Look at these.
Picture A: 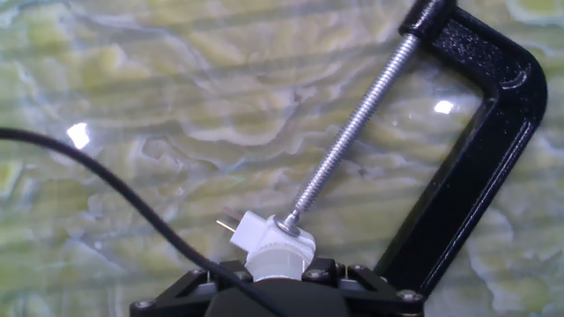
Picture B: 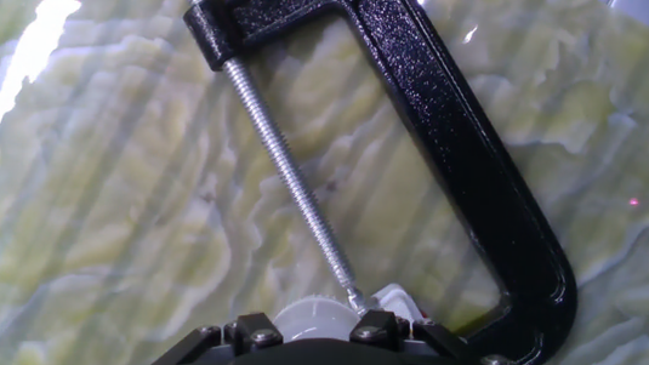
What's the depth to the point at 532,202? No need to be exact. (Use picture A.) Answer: 12 inches
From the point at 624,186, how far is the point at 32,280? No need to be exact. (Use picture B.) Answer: 15 inches
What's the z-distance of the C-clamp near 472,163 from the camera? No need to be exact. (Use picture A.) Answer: 12 inches
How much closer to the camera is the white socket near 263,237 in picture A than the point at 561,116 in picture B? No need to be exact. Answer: 2 inches
